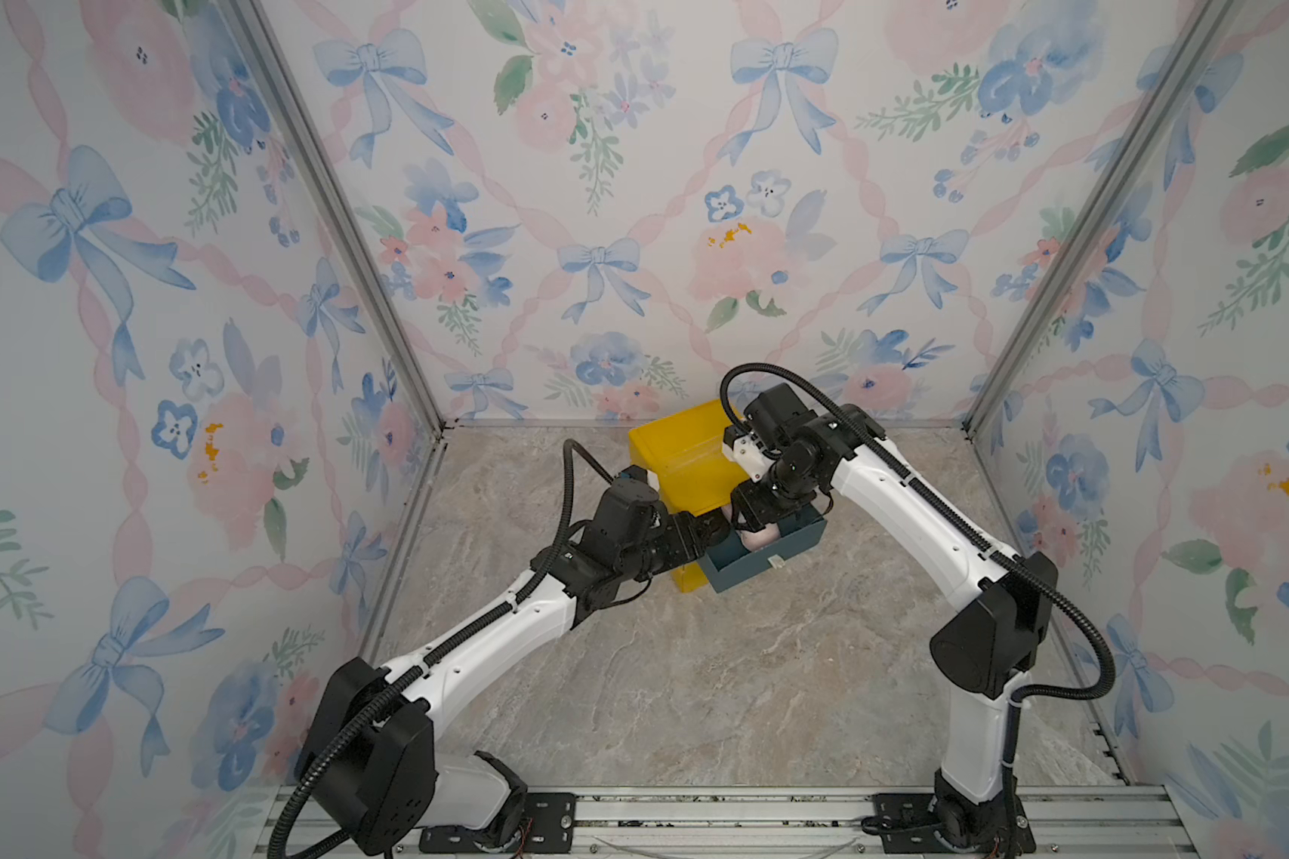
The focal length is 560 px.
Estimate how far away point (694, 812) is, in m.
0.78
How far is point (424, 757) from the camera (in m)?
0.42
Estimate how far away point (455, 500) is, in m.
1.11
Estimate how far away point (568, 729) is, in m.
0.84
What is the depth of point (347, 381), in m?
0.95
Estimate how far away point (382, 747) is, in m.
0.41
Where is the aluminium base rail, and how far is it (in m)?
(635, 847), 0.748 m
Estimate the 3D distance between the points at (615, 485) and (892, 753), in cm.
57.9
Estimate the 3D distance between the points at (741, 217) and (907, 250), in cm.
29.7
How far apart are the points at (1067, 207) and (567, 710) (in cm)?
112.2
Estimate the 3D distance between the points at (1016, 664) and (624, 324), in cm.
84.0
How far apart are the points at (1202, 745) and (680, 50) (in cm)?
114.6
